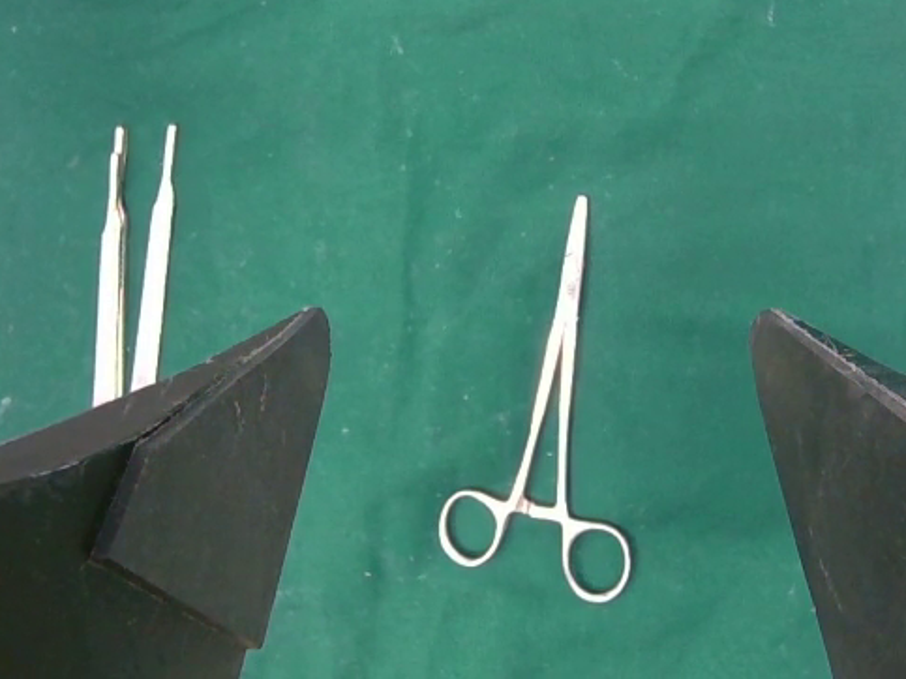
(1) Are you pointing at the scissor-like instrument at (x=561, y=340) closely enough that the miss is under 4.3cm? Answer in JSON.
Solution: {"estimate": false}
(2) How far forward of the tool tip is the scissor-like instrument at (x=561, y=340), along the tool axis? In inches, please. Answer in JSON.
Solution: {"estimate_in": 2.2}
